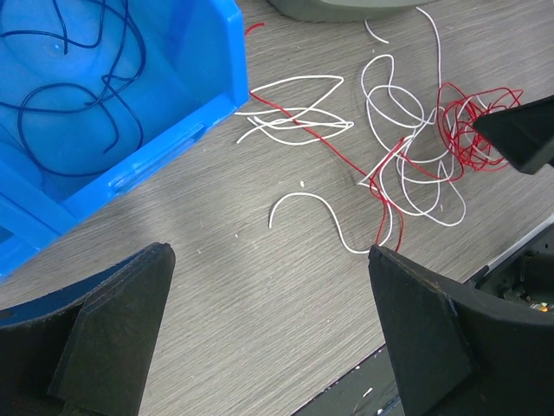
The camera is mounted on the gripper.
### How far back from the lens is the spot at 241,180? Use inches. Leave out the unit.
11.8

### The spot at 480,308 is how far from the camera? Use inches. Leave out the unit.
2.9

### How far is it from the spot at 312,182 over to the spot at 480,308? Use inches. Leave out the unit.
10.2

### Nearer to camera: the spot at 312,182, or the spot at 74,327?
spot at 74,327

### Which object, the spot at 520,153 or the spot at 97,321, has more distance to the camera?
spot at 520,153

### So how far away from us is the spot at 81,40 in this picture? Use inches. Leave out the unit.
9.8

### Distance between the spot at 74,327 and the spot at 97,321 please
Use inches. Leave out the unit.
0.4

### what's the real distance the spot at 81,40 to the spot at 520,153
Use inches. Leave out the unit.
14.0

